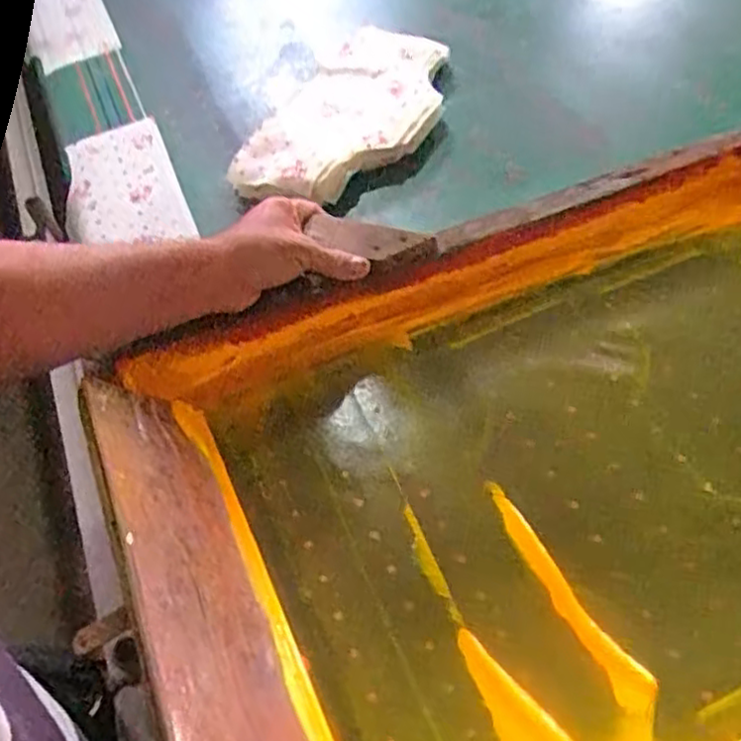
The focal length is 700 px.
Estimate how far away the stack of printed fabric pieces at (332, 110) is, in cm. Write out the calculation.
Opposite edges: (416, 35), (258, 200)
Real size: about 28.9 cm
Apparent size = sqrt((416 - 258)^2 + (200 - 35)^2) = 228 px
Distance from the camera = focal length * real size / apparent size = 700 * 28.9 / 228 = 88.7 cm
